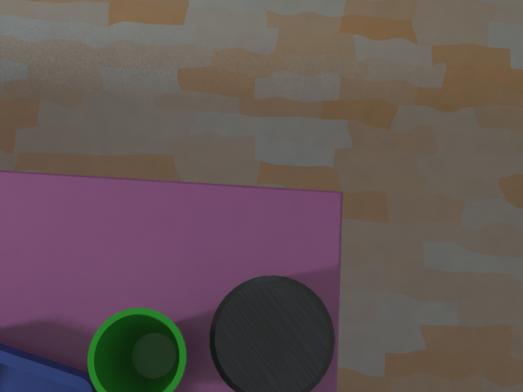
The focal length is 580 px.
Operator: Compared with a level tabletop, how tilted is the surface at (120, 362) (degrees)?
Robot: 77°
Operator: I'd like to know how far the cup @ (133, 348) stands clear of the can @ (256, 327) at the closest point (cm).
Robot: 1.6 centimetres
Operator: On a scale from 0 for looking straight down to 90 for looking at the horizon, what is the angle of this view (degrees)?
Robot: 14°
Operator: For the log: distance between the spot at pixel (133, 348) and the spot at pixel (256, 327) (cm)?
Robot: 9.5 centimetres
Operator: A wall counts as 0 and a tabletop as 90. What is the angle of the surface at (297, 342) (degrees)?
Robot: 90°
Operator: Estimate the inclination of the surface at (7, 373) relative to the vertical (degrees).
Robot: 90°
